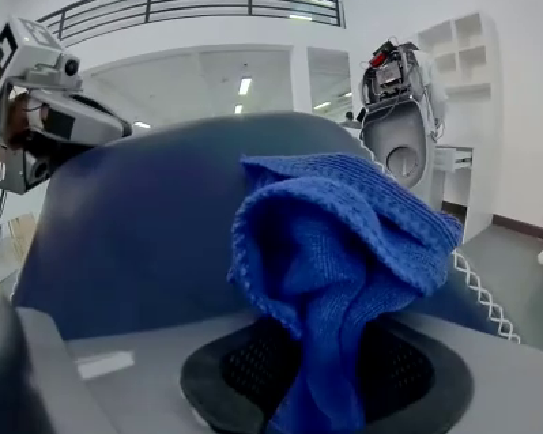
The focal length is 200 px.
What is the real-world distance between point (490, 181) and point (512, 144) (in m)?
0.363

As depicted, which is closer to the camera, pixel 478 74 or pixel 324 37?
pixel 478 74

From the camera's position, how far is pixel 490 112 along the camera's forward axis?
843 mm

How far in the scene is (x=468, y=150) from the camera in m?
0.862

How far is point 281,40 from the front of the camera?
7.582ft

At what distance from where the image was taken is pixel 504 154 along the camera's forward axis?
34.67 inches

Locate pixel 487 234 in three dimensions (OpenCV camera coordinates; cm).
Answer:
(165.5, 17.1, 102.3)

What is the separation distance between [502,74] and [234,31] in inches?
118.73

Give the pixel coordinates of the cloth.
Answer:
(335, 261)

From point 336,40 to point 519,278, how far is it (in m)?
3.619

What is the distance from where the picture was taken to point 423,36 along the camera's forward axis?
1110 millimetres

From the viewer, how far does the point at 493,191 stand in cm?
99.7

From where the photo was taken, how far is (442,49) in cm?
106.1

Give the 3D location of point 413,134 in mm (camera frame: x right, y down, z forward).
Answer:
(604, -373, 710)

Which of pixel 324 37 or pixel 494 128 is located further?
pixel 324 37

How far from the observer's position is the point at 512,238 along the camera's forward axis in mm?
850

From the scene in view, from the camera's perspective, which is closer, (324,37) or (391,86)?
(391,86)

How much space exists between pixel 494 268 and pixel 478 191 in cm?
56.9
